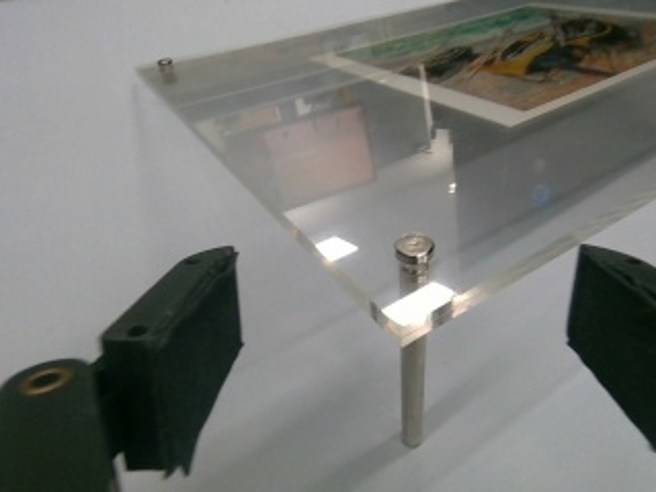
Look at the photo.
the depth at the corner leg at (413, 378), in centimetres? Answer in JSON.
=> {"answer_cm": 11.1}
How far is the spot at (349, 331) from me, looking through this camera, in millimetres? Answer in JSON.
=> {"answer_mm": 152}
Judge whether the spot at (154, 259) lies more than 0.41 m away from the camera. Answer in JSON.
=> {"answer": false}
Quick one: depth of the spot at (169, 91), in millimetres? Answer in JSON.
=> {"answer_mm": 238}
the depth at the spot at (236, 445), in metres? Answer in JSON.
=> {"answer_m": 0.128}
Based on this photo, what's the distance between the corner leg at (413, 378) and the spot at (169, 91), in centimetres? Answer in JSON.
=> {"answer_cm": 20.0}
